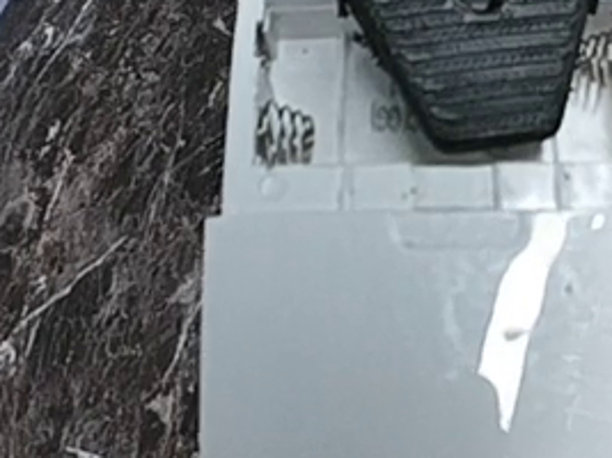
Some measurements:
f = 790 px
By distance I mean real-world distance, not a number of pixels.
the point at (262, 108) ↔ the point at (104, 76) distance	40.6 cm
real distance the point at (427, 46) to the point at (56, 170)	40.2 cm
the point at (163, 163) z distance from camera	39.9 cm
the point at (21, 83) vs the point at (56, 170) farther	the point at (21, 83)
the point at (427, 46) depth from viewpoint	8.4 cm
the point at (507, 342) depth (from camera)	7.6 cm
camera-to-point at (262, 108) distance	9.1 cm
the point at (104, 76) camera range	47.1 cm
